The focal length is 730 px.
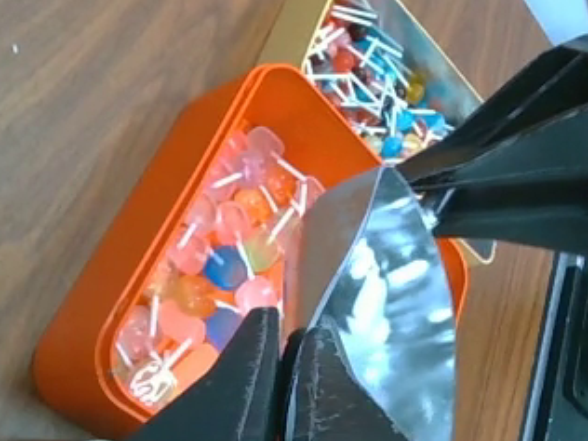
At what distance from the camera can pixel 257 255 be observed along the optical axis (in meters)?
0.385

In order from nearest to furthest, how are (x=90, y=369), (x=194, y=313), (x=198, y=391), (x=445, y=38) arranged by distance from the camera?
(x=198, y=391) < (x=90, y=369) < (x=194, y=313) < (x=445, y=38)

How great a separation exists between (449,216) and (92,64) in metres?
0.202

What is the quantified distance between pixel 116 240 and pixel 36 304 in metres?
0.042

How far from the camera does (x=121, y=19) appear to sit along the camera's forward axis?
368 millimetres

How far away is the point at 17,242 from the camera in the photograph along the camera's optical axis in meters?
0.309

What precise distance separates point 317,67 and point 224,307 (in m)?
0.161

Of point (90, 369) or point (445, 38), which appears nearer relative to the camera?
point (90, 369)

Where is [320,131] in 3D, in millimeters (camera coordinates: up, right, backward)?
(48, 15, -389)

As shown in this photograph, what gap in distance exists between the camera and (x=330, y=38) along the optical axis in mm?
447

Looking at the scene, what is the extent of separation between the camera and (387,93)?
0.478 meters

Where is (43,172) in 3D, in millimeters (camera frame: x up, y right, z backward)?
(21, -109, -323)

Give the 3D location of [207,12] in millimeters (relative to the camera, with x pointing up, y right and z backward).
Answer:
(117, -48, -409)

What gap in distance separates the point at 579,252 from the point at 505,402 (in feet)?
1.172

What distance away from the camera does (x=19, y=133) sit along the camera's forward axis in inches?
12.51

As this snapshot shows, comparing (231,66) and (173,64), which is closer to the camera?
(173,64)

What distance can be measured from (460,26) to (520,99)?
1.293 feet

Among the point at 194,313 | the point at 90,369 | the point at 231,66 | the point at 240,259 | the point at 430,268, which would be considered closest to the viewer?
the point at 430,268

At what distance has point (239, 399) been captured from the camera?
10.0cm

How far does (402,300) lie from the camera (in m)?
0.194

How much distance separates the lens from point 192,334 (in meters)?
0.351

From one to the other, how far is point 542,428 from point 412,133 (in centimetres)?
26.5

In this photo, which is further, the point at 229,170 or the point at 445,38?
the point at 445,38
